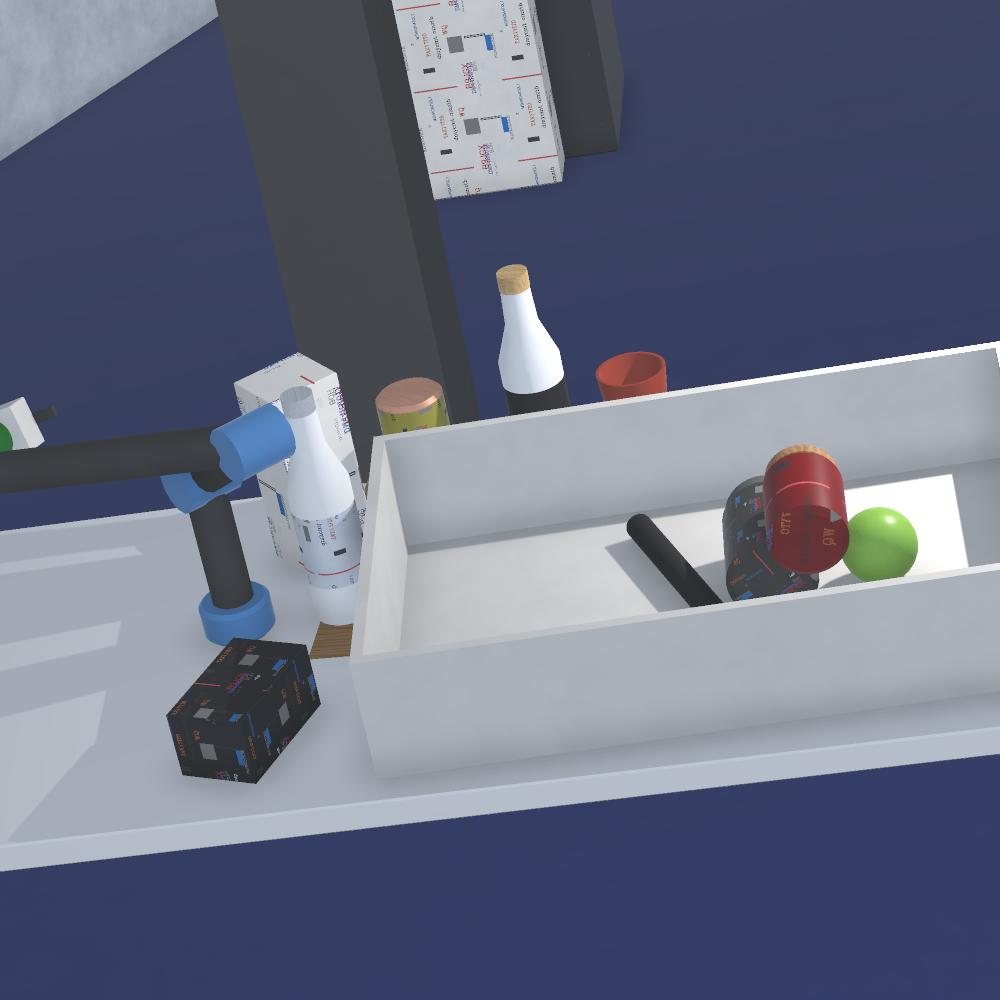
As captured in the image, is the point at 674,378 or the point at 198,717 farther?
the point at 674,378

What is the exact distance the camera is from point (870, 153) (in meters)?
5.98

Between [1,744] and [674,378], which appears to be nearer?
[1,744]

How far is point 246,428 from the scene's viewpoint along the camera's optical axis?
3136 millimetres

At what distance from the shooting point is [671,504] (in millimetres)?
3404

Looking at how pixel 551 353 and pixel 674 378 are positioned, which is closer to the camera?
pixel 551 353

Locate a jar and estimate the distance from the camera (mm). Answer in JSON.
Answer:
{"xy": [805, 510], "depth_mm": 3078}

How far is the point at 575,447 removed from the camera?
337.5 centimetres

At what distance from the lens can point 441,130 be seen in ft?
19.90

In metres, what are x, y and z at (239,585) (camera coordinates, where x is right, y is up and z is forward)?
(-0.242, -0.079, 3.323)

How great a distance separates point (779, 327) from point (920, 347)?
0.25 m

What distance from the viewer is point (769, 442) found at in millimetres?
3368

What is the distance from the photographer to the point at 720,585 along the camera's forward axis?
326.5 centimetres

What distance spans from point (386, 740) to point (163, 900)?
57.64 inches

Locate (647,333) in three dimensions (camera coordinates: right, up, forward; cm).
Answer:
(22.9, 25.9, 556.4)

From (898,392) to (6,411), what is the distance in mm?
864

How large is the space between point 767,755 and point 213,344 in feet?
9.55

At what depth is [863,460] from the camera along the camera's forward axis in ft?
11.07

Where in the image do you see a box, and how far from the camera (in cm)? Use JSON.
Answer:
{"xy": [243, 710], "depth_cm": 311.4}
